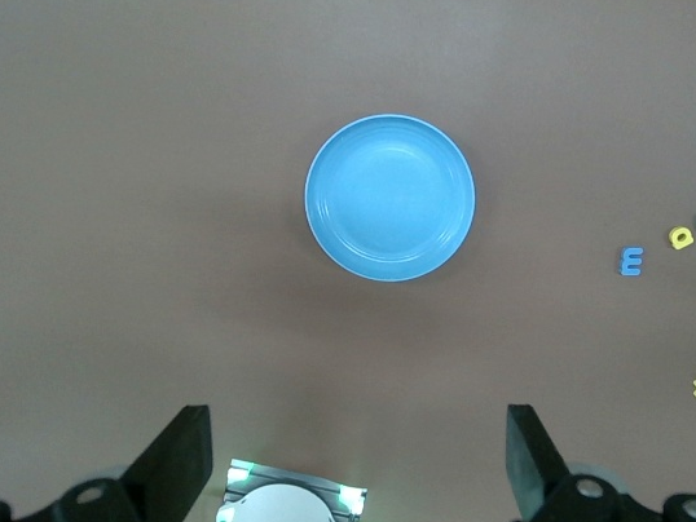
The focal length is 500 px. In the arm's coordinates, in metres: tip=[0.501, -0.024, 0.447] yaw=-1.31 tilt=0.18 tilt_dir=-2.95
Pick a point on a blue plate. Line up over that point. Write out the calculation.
Blue plate: pixel (390, 189)
Going straight down, the gripper lands at: (387, 180)
Offset right in the image ≈ 0.003 m
Offset up in the image ≈ -0.011 m
Image right, in the arm's axes = (cos(yaw), sin(yaw)) = (cos(-1.31), sin(-1.31)) = (0.258, -0.966)
Image up, in the arm's axes = (-sin(yaw), cos(yaw)) = (0.966, 0.258)
Move = offset right * image right + offset up * image up = 0.003 * (0.258, -0.966) + (-0.011) * (0.966, 0.258) = (-0.010, -0.006) m
New position = tip + move = (0.501, -0.024) + (-0.010, -0.006) = (0.491, -0.030) m
Length of the move = sqrt((-0.010)^2 + (-0.006)^2) = 0.012 m
Lined up to begin with (within 0.02 m)? 0.012 < 0.02, so yes
